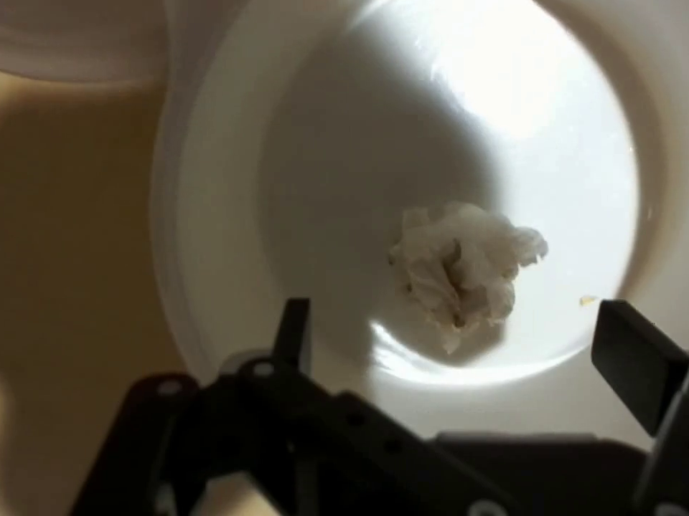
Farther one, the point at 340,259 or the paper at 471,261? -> The point at 340,259
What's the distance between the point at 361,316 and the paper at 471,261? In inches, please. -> 2.6 inches
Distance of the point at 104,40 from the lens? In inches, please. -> 7.7 inches
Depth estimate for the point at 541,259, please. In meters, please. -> 0.238 meters
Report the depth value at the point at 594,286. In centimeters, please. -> 24.2 centimeters
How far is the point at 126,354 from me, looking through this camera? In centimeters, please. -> 24.4 centimeters
